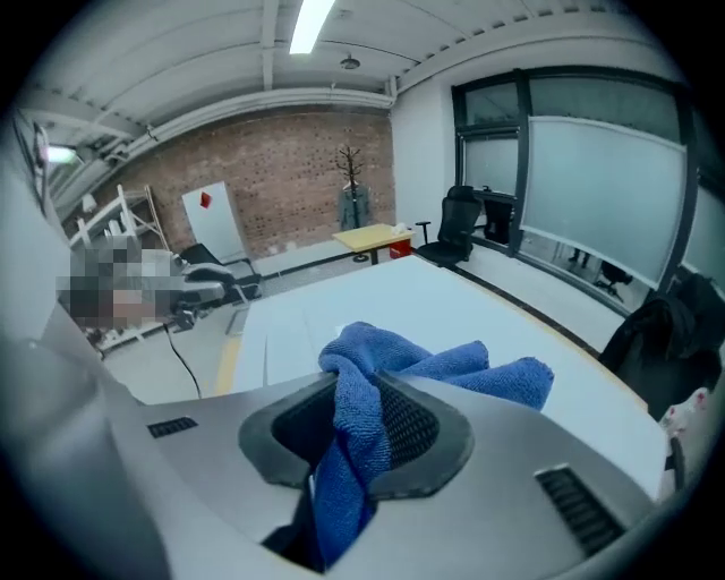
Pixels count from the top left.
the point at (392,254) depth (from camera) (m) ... 2.84
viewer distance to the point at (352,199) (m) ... 2.51
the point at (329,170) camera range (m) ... 2.37
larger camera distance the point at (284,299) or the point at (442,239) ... point at (442,239)
